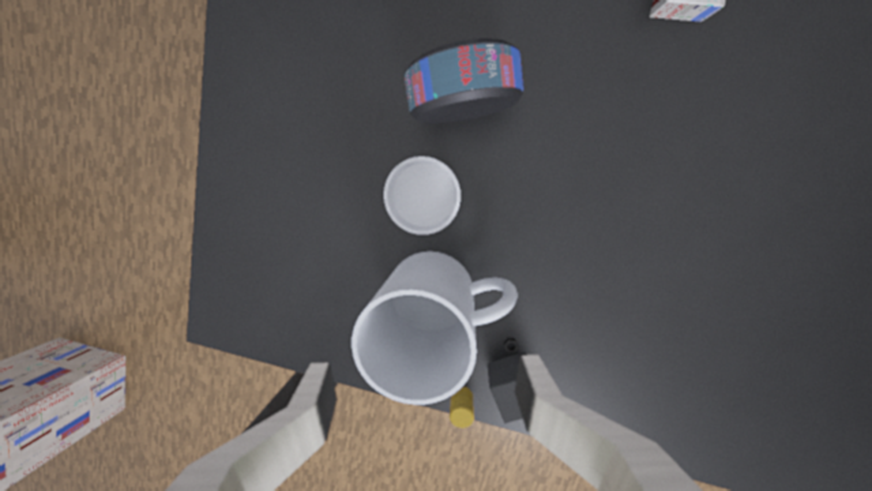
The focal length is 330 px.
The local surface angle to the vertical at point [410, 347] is 0°.
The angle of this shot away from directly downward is 13°.
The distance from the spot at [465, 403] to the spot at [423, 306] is 103 mm.
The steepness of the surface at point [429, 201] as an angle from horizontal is 0°.
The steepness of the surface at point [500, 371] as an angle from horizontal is 90°.
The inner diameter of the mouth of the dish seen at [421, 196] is 63 mm.
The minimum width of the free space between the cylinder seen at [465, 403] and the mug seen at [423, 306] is 65 mm.
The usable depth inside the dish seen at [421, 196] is 13 mm.
